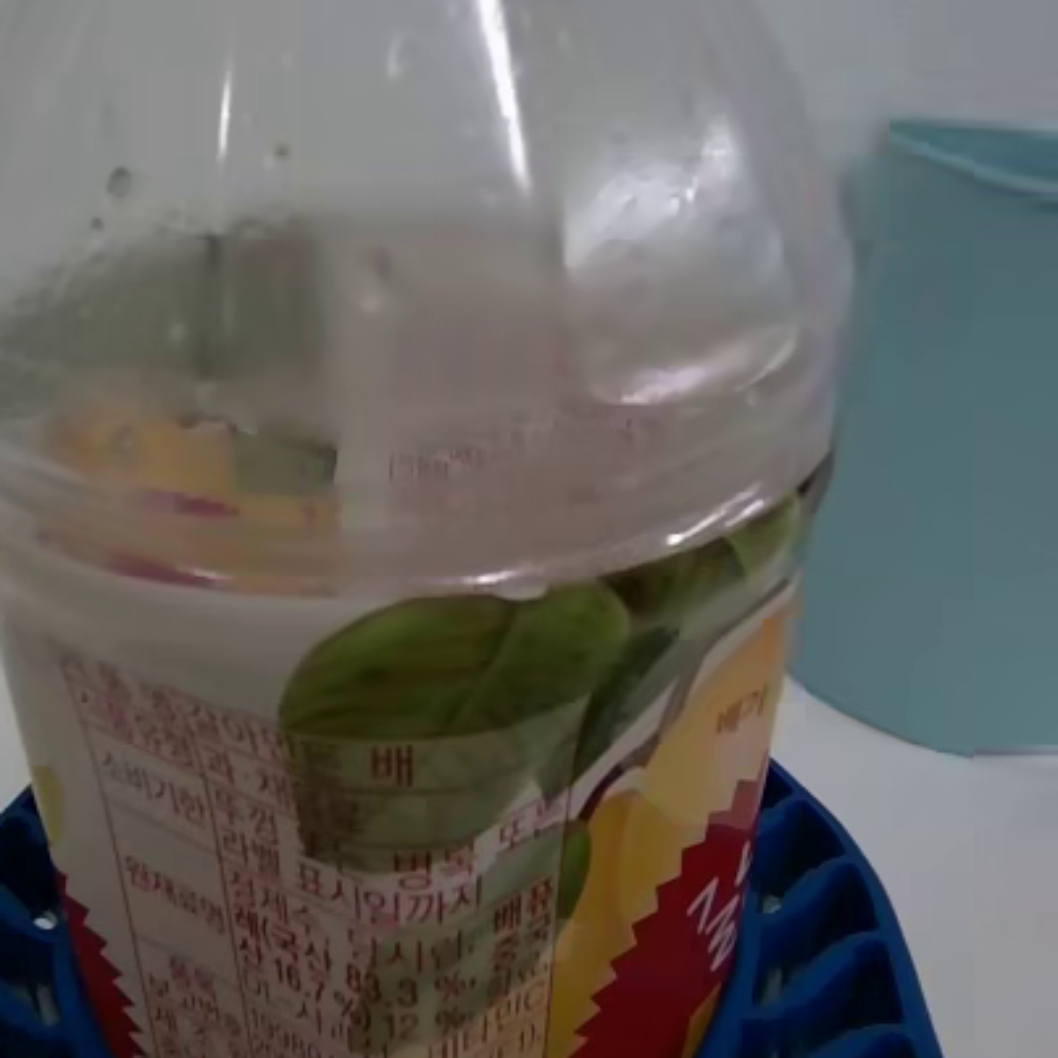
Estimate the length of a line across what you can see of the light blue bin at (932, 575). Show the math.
True size ≈ 26.5 cm
Opposite edges: (926, 125), (926, 743)
Size in pixels = 743 − 125 = 618 px
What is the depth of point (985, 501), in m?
0.375
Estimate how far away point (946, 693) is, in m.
0.411
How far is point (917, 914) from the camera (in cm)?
34.5
